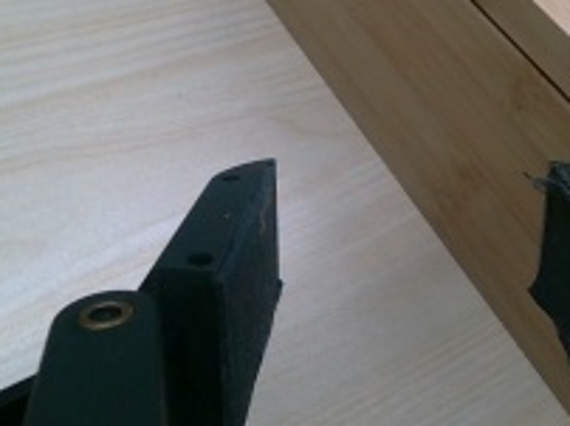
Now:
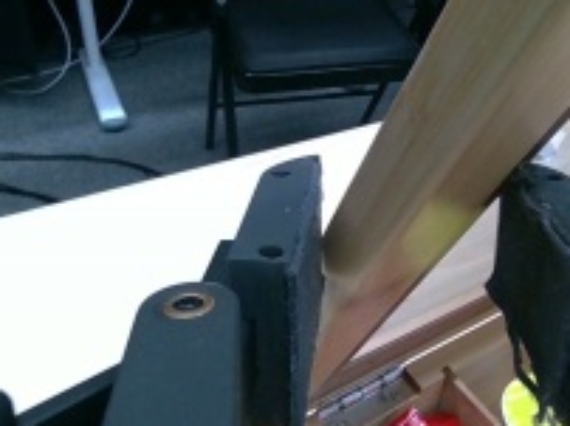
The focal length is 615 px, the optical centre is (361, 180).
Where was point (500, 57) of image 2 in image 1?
moved
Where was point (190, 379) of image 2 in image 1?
on the gripper
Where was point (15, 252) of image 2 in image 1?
out of view
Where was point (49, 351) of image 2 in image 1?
out of view
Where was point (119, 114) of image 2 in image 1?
out of view
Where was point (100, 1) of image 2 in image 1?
out of view
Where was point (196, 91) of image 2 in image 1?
out of view
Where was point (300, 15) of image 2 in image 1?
out of view
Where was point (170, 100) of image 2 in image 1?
out of view
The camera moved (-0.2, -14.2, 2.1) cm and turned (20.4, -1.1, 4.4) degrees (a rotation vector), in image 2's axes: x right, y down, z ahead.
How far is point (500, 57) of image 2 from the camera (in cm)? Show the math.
In image 1: it moved, so can't triangulate
Depth ≈ 7.3 cm
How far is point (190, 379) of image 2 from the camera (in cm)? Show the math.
In image 1: it moves with the camera, so can't triangulate
Depth ≈ 6.0 cm
